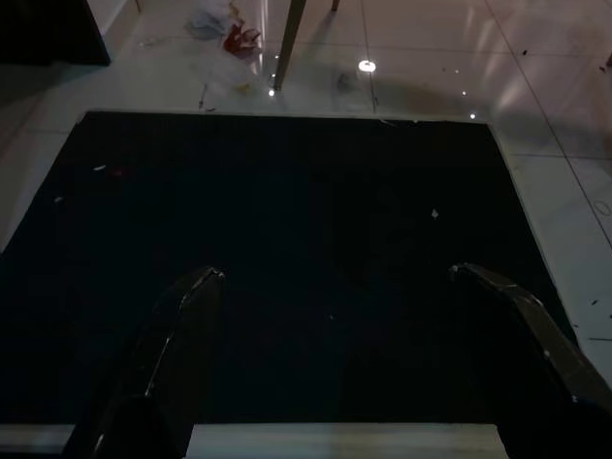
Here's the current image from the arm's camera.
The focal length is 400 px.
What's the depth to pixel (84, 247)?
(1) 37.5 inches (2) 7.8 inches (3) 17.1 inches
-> (1)
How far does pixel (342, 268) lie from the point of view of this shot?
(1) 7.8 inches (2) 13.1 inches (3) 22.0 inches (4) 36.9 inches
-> (4)
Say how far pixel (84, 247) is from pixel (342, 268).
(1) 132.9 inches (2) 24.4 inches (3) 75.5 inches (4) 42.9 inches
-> (2)
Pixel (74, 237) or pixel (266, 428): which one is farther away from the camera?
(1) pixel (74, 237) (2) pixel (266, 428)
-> (1)
